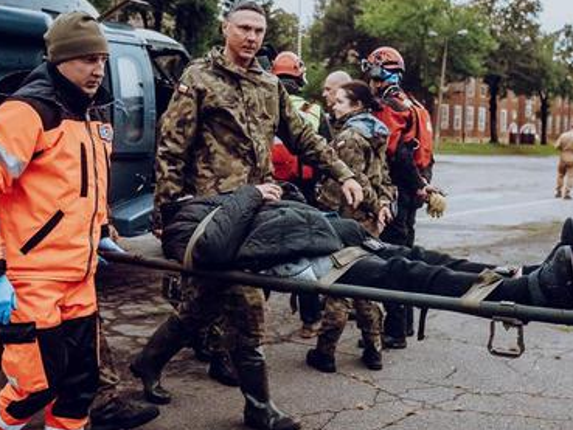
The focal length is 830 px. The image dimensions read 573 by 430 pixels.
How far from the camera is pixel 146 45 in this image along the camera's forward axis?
874 centimetres

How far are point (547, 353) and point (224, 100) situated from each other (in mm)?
3088

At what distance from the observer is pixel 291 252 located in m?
3.58

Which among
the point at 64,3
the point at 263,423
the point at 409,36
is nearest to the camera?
the point at 263,423

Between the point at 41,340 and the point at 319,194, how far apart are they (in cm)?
298

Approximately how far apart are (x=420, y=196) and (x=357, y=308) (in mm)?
1198

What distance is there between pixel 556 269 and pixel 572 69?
72.1 m

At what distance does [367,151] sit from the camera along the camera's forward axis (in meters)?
5.58

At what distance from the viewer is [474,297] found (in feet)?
10.0

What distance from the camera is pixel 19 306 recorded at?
10.7ft

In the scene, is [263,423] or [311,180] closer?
[263,423]

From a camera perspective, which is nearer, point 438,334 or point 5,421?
point 5,421

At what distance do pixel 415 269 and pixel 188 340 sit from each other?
1667 mm

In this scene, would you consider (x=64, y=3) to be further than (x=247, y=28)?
Yes

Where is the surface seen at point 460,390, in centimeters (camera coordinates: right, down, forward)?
(107, 108, 501)

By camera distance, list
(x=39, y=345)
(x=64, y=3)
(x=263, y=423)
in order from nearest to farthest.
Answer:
(x=39, y=345)
(x=263, y=423)
(x=64, y=3)

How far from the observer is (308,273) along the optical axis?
3.56m

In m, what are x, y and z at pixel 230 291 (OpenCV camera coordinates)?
(-0.28, 0.39, 4.22)

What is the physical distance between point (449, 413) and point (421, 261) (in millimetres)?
1457

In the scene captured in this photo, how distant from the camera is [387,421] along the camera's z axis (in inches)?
176

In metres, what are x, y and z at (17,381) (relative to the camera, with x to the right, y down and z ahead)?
(-1.04, 0.65, 3.29)

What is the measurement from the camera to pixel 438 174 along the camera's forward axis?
25.2 meters

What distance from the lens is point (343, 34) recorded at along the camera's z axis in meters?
61.3
